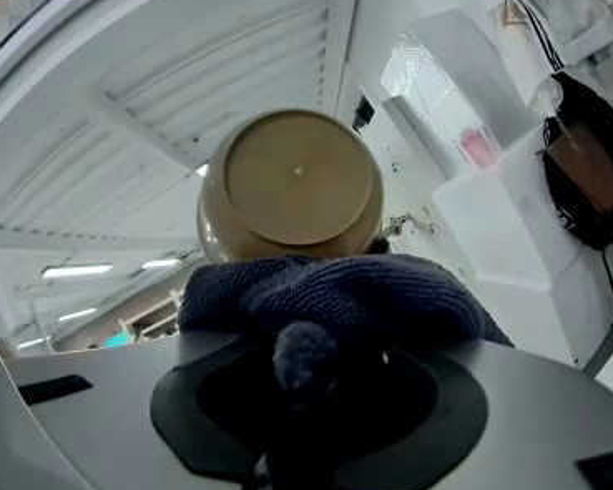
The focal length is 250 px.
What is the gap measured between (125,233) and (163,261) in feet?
4.975

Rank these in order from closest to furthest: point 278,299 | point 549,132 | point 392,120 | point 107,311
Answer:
point 278,299
point 549,132
point 392,120
point 107,311

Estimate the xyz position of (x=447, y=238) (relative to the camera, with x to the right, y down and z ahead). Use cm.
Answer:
(83.4, -1.4, 136.5)

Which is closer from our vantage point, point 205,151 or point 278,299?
point 278,299

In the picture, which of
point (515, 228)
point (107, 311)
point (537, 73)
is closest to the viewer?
point (537, 73)

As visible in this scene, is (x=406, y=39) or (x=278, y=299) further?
(x=406, y=39)

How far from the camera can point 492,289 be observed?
109.4 cm

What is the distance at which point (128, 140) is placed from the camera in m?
1.542

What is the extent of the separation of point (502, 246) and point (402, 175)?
736 millimetres

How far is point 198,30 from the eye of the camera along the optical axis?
117.7 cm

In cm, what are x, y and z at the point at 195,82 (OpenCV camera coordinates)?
(-91.0, -123.3, 161.1)

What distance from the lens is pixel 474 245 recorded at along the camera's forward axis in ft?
3.441

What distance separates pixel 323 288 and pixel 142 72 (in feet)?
6.463

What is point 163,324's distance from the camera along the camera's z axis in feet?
17.610

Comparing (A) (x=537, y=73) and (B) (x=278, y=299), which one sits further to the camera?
(A) (x=537, y=73)

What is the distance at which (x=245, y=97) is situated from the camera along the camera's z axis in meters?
2.104

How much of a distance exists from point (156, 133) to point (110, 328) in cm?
575.6

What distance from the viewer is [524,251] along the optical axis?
2.430 ft

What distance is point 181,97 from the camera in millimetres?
1680

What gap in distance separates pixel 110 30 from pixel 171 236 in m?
4.128

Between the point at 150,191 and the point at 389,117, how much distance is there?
2.858 metres

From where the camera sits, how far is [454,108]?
80.0 cm

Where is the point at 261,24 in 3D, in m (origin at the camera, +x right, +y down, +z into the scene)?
(-0.361, -1.567, 1.352)
